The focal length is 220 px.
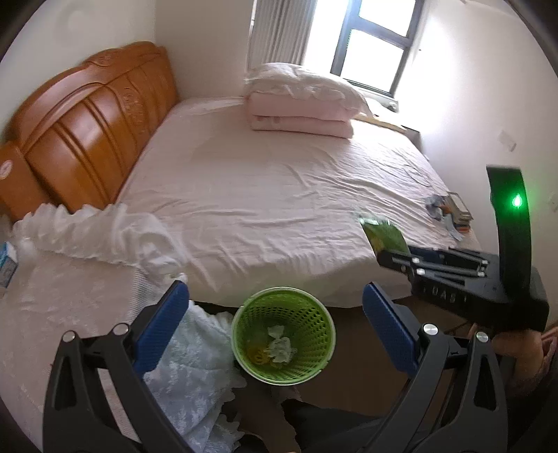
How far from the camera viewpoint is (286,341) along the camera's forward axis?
0.666 metres

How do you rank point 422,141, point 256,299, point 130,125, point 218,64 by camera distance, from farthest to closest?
point 422,141
point 218,64
point 130,125
point 256,299

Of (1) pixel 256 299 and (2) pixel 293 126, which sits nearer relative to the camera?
(1) pixel 256 299

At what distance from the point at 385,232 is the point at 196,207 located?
0.675m

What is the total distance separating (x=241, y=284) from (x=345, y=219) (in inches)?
18.18

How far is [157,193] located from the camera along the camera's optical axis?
2.484 ft

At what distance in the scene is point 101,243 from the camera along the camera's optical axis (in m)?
0.247

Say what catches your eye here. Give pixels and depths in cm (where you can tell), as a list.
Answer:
- bed (279, 194): 84.0 cm
- window (377, 41)

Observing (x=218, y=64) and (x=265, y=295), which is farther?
(x=218, y=64)

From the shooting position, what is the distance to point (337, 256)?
678 millimetres

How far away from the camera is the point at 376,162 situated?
1135mm

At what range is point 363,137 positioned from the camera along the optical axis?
1.324 meters

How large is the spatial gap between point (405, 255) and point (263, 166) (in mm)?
840

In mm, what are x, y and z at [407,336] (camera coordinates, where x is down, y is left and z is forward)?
(46, -56, 69)

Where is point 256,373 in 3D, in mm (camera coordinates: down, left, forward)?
(353, 43, 430)

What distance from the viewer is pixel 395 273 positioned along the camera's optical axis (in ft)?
2.362

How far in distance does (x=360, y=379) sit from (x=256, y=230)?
923 mm

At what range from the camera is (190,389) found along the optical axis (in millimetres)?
320
